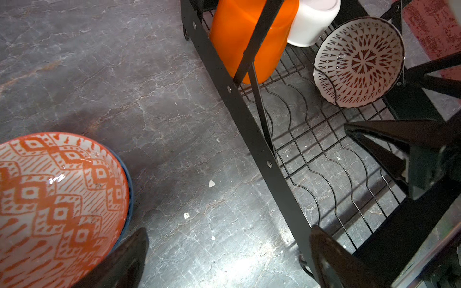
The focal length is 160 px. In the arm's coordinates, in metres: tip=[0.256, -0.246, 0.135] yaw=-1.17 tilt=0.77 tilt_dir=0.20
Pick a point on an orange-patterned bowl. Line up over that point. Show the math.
Orange-patterned bowl: at (64, 199)
Where the gripper would land: (208, 213)
Error right in the image ≈ -0.149 m
Error up in the image ≈ 0.018 m
Image right, in the arm's axes = (cos(yaw), sin(yaw)) = (cos(-1.17), sin(-1.17)) = (0.390, -0.921)
Image up, in the arm's axes = (-sin(yaw), cos(yaw)) = (0.921, 0.390)
Move = error right × image right + error up × image up = -0.149 × (0.390, -0.921) + 0.018 × (0.921, 0.390) = (-0.042, 0.144) m
Goal = tip + move = (0.256, -0.246) + (-0.042, 0.144) = (0.214, -0.102) m
Distance to move = √((-0.042)² + 0.144²) = 0.150 m
Lined up before the move (within 0.02 m)? 0.150 ≥ 0.02, so no
